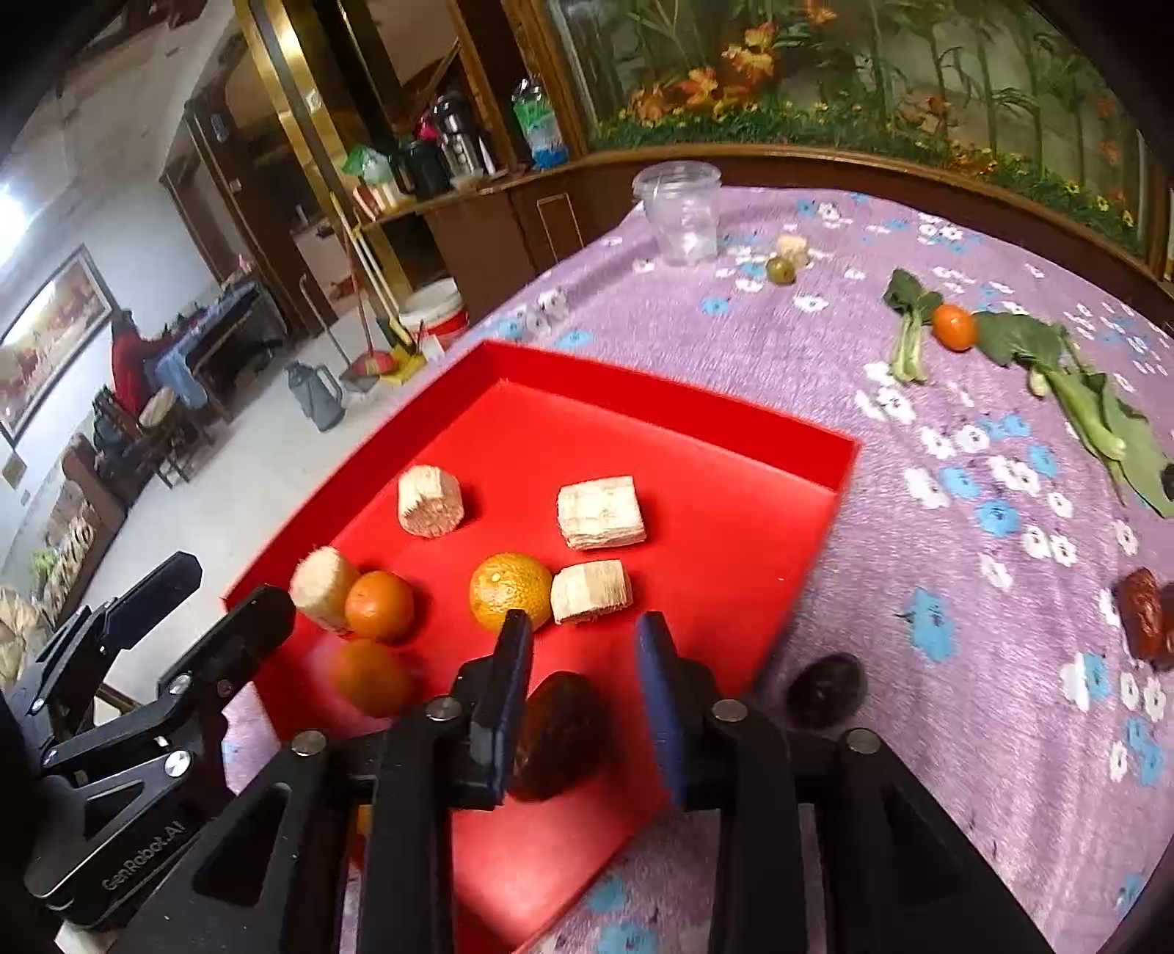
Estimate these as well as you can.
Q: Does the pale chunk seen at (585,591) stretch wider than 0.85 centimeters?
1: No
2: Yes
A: 2
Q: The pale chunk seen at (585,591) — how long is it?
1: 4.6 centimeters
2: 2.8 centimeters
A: 2
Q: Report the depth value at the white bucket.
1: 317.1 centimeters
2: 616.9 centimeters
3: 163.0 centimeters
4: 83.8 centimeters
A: 3
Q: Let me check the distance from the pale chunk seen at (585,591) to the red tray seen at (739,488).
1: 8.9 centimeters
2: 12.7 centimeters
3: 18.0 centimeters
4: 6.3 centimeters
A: 1
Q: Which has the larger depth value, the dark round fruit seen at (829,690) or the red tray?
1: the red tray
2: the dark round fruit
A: 1
